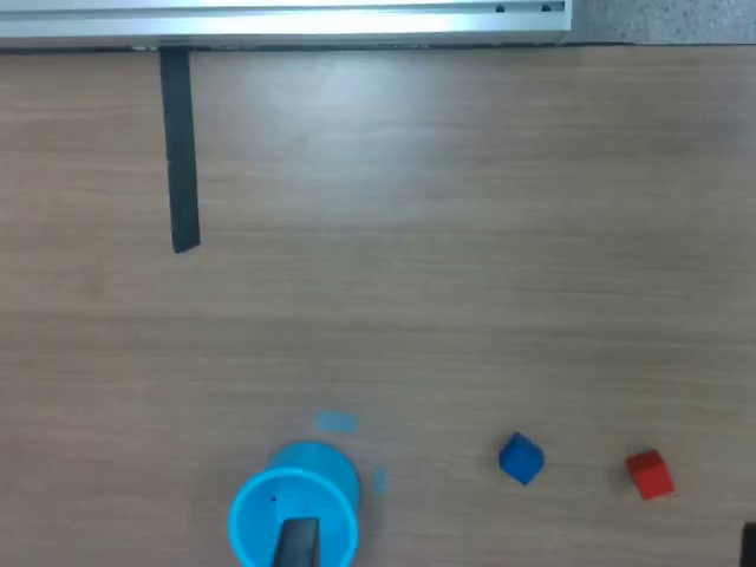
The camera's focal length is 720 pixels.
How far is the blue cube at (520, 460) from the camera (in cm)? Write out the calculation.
True size ≈ 3.3 cm
Edges: (508, 475), (534, 443)
Apparent size = √((534 - 508)² + (475 - 443)²) = 41 px
Distance from the camera = focal length × true size / apparent size = 720 × 3.3 / 41 = 58.0 cm
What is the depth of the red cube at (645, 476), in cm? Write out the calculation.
True size ≈ 2.7 cm
Edges: (633, 481), (667, 468)
Apparent size = √((667 - 633)² + (481 - 468)²) = 36 px
Distance from the camera = focal length × true size / apparent size = 720 × 2.7 / 36 = 54.0 cm
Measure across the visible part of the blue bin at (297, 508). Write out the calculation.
True size ≈ 9.6 cm
Edges: (232, 504), (358, 504)
Apparent size = 358 - 232 = 126 px
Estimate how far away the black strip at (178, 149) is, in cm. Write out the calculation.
True size ≈ 2.4 cm
Edges: (165, 150), (195, 149)
Apparent size = √((195 - 165)² + (150 - 149)²) = 30 px
Distance from the camera = focal length × true size / apparent size = 720 × 2.4 / 30 = 57.6 cm
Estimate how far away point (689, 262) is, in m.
0.55
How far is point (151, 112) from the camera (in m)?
0.57
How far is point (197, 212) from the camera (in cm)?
58.5
